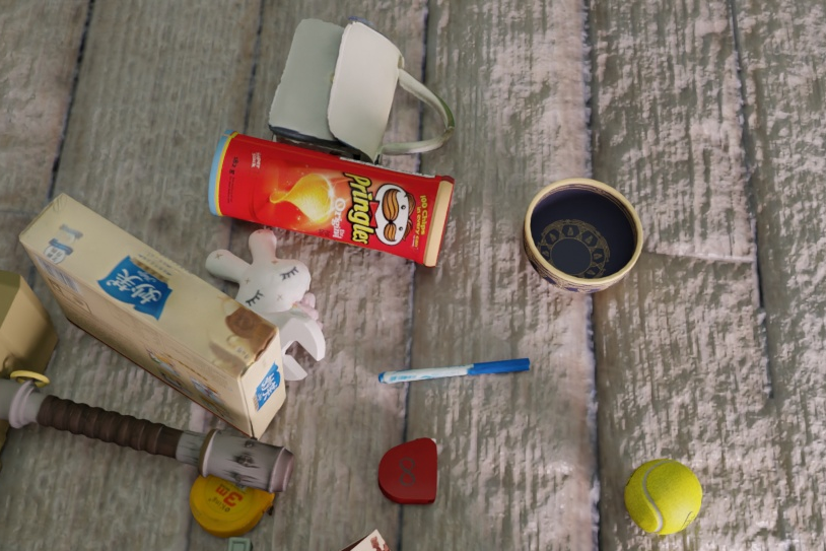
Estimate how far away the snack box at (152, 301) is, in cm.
76.7
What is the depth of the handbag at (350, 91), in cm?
92.0
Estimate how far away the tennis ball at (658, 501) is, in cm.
81.1
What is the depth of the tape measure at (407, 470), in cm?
81.7
